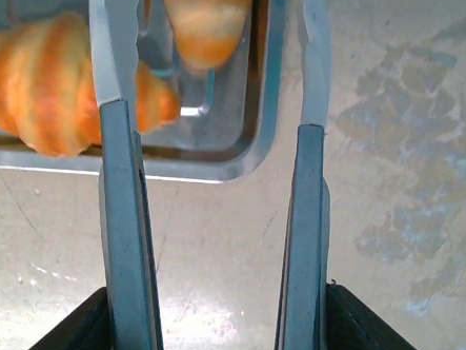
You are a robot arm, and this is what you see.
- For someone standing in front of the camera and facing it, is the striped croissant to their left or right?
- Right.
- To turn away from the striped croissant, should the wrist camera pan left or right?
- Right.
